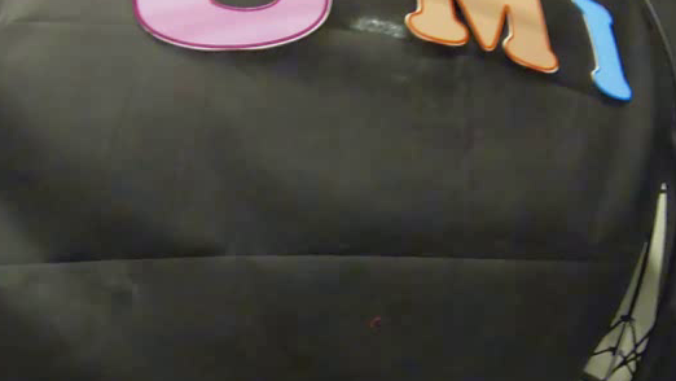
Query: Which one is more distant from the lens: the surface at (201, 265) or the surface at (358, 341)? Answer in a sentence.
Result: That's the surface at (358, 341).
Query: At what distance from the camera does the surface at (244, 167) appear? Round it. Tell me briefly.
Result: 49 cm.
Query: What distance separates the surface at (447, 38) from the surface at (385, 88)? Round it. Answer in a sentence.
Result: The distance is about 16 cm.
Query: I'd like to know the distance between the surface at (201, 265) and the surface at (358, 341). Round it. Tell me briefly.
Result: 25 cm or so.
Query: Checking: how far is the surface at (229, 263) from my camera right now? Round it. Answer in a sentence.
Result: The surface at (229, 263) sits about 48 cm away.
Query: Camera-to-surface at (447, 38) range? Round it. Tell me briefly.
Result: 59 cm from the camera.
Query: the depth at the surface at (86, 201)? Round it. Answer in a sentence.
Result: It's 41 cm away.
